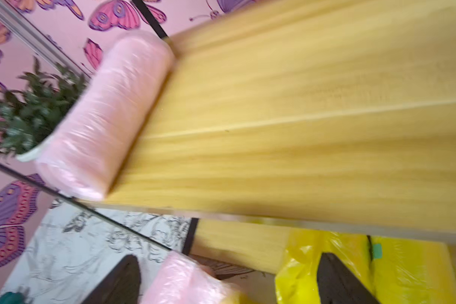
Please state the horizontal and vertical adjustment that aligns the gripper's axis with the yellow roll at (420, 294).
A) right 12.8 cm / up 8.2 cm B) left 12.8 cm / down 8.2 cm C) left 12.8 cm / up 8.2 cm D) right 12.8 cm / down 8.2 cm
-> D) right 12.8 cm / down 8.2 cm
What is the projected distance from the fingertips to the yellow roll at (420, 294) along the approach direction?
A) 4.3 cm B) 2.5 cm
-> A) 4.3 cm
